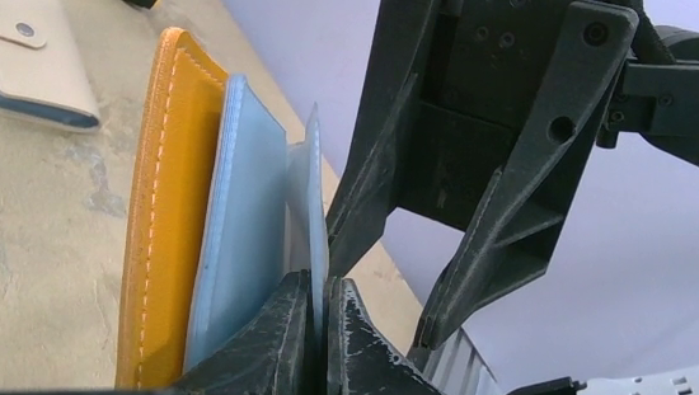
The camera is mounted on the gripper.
1. Where along the depth axis is point [116, 292], counting from the camera?
1. 32 centimeters
2. 17 centimeters
1.
2. what's the real distance point [578, 66] to point [66, 342]
1. 18 centimeters
2. 26 centimeters
3. 12 centimeters
4. 8 centimeters
2.
3. From where the camera sits, does point [126, 139] lie nearer than point [66, 342]?
1. Yes
2. No
2.
4. Does point [211, 28] appear closer to the camera than point [583, 85] in this picture?
1. No
2. Yes
1.
5. Please estimate how far point [116, 292] lies from point [583, 85].
1. 7 centimeters
2. 4 centimeters
3. 27 centimeters
4. 14 centimeters
3.
